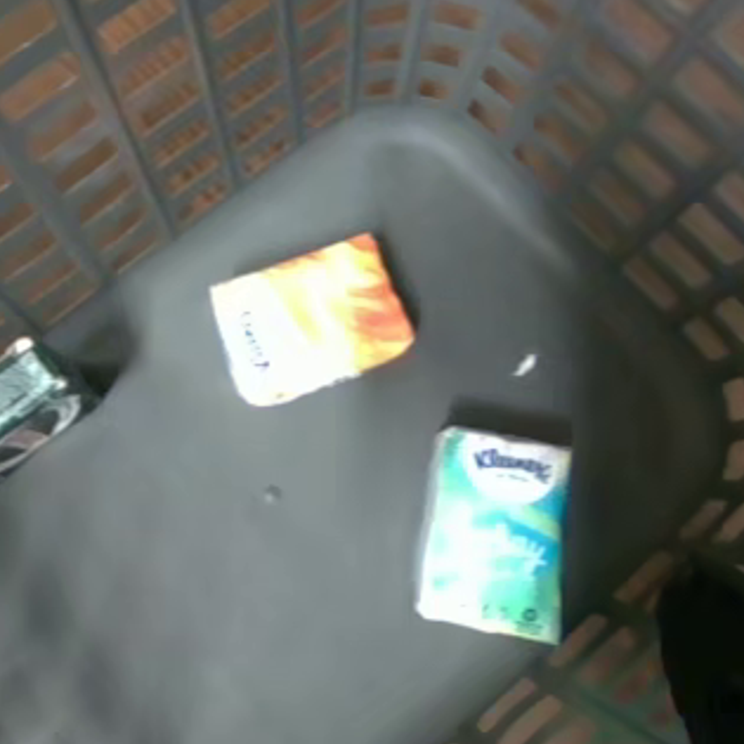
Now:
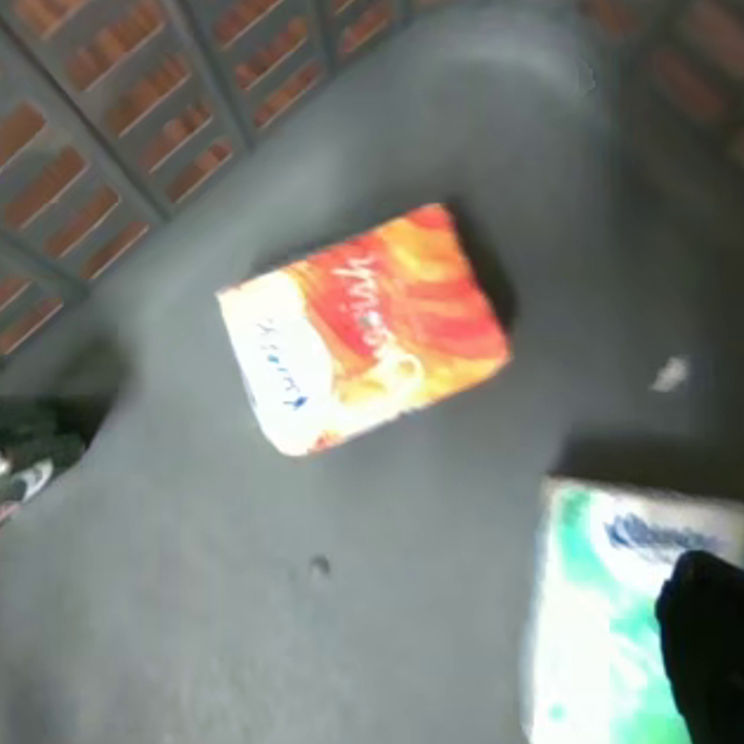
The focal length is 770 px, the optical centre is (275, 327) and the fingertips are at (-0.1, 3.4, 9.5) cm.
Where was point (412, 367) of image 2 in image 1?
[345, 344]
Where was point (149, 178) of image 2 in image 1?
[170, 203]
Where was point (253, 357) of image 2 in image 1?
[234, 332]
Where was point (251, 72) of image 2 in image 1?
[241, 138]
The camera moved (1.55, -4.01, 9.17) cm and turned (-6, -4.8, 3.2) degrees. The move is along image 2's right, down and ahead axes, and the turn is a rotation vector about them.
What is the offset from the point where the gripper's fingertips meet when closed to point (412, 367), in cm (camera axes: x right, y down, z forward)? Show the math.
In image 1: (345, 344)
Lens distortion: small
With the camera's turn undone = (345, 344) rotated by (6, 4.8, -3.2) degrees = (410, 257)
Parallax in y = 257 - 367 = -110 px
Pixels from centre = 257 - 327 = -70 px
Depth = (focal length * move down - pixels from centre * move ahead) / parallax = (770 * (-4.01) - (-70) * 9.17) / (-110) = (-3087.7 - (-641.9)) / (-110) = -2445.8 / (-110) = 22.2 cm
Right of the camera = (x - centre x) * depth / focal length = (412 - 275) * 22.2 / 770 = 3.9 cm
Down from the camera = (y - centre y) * depth / focal length = (367 - 327) * 22.2 / 770 = 1.2 cm
Offset = (right, down, depth) - fingertips = (3.9, 1.2, 22.2) - (-0.1, 3.4, 9.5) = (4.0, -2.2, 12.7) cm
Is that point where the fingertips would close? no
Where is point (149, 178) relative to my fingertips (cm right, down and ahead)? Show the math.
In image 1: (170, 203)
Lens distortion: small
With the camera's turn undone = (170, 203) rotated by (6, 4.8, -3.2) degrees = (224, 124)
Parallax in x = 224 - 149 = 75 px
Pixels from centre = 224 - 275 = -51 px
Depth = (focal length * move right - pixels from centre * move ahead) / parallax = (770 * 1.55 - (-51) * 9.17) / 75 = (1193.5 - (-467.67)) / 75 = 1661.17 / 75 = 22.1 cm
Right of the camera = (x - centre x) * depth / focal length = (149 - 275) * 22.1 / 770 = -3.6 cm
Down from the camera = (y - centre y) * depth / focal length = (178 - 327) * 22.1 / 770 = -4.3 cm
Offset = (right, down, depth) - fingertips = (-3.6, -4.3, 22.1) - (-0.1, 3.4, 9.5) = (-3.5, -7.7, 12.6) cm
Is that point where the fingertips would close? no
